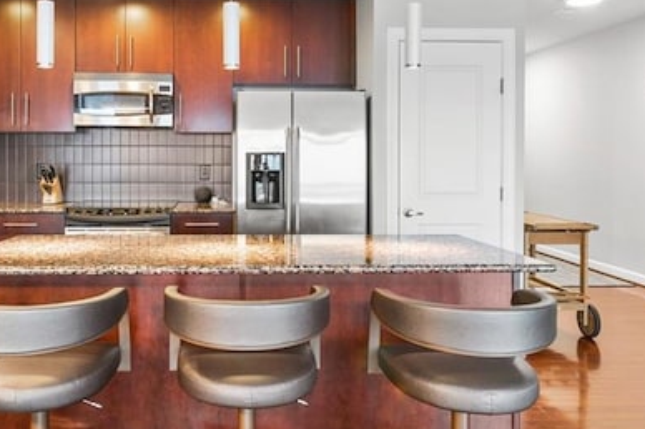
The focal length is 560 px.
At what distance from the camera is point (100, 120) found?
404 centimetres

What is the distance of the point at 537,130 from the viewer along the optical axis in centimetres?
781

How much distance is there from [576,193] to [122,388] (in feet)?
20.4

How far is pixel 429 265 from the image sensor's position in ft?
6.88

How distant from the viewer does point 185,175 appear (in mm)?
4546

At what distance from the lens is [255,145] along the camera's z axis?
3.78 m

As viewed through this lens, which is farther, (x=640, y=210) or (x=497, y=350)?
(x=640, y=210)

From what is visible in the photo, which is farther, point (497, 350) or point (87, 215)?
point (87, 215)

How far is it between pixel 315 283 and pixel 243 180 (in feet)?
5.72

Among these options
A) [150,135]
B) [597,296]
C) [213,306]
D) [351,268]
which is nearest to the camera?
[213,306]

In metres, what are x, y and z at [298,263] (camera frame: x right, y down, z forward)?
(-0.09, 0.17, 2.04)

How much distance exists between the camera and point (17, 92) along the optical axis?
3.96 m

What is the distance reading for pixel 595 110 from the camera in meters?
6.57

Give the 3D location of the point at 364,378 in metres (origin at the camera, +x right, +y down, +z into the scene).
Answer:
(0.15, 0.63, 2.31)

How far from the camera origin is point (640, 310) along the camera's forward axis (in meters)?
5.15

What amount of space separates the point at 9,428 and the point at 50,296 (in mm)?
525

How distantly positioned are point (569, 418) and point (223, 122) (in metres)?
2.86

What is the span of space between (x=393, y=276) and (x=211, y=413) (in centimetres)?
88

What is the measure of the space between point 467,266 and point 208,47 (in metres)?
2.88

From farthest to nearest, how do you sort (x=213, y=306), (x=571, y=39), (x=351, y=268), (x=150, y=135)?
(x=571, y=39) → (x=150, y=135) → (x=351, y=268) → (x=213, y=306)

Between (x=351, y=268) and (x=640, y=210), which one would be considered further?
(x=640, y=210)

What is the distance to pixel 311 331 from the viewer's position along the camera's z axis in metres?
1.81

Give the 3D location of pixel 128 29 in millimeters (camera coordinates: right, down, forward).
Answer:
(-1490, -1427, 4060)
